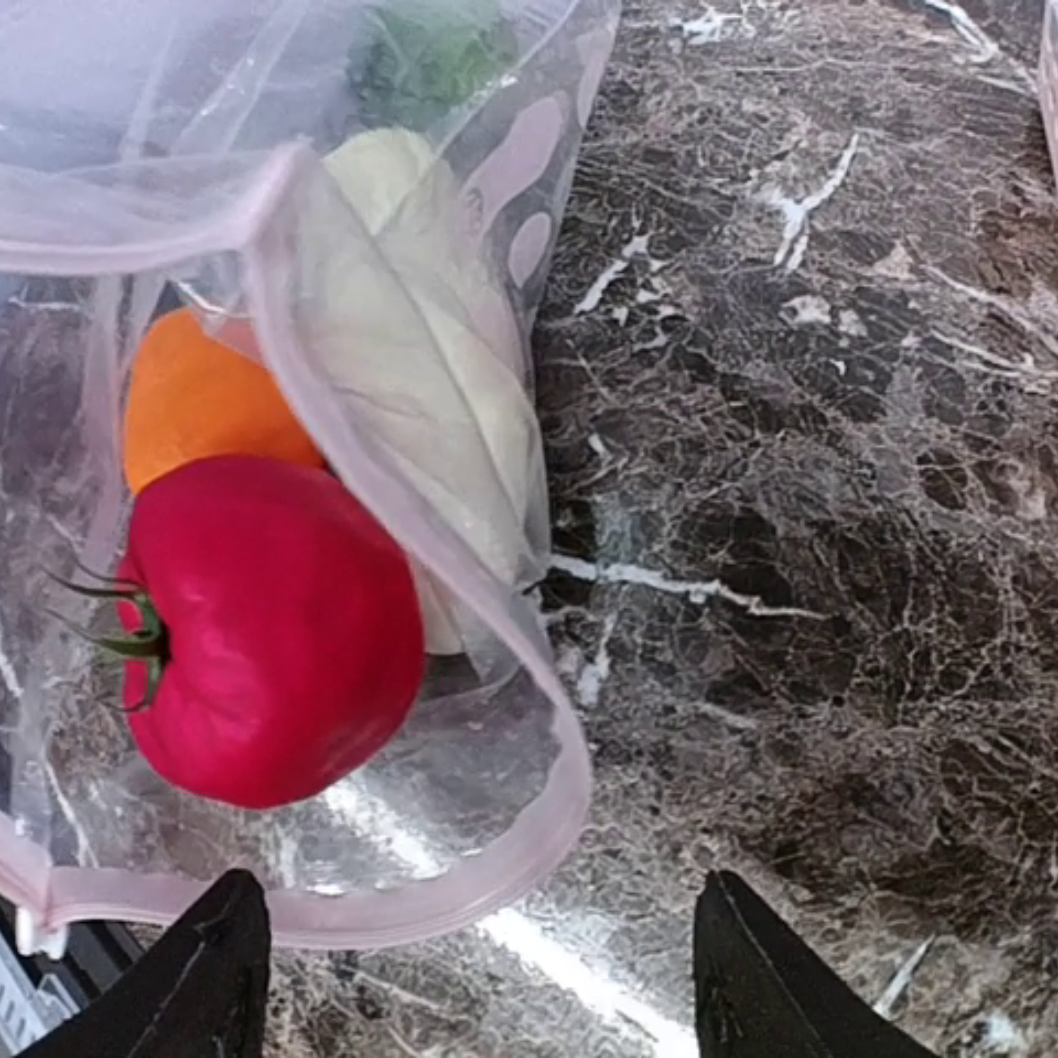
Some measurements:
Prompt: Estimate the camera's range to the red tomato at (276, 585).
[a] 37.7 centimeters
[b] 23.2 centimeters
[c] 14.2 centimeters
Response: c

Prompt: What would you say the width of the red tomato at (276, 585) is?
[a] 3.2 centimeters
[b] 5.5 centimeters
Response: b

